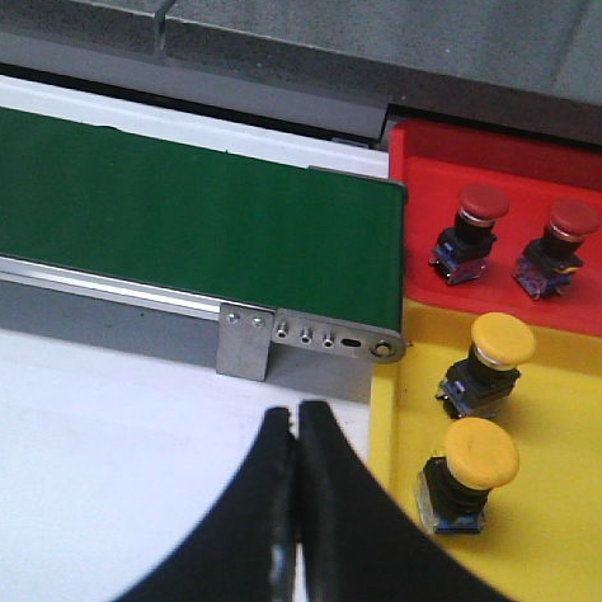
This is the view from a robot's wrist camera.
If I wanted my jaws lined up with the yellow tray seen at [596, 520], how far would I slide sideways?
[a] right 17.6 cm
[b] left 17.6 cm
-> a
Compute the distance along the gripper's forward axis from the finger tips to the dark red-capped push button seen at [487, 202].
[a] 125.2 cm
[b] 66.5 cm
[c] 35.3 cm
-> c
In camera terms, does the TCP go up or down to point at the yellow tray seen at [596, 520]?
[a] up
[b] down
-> b
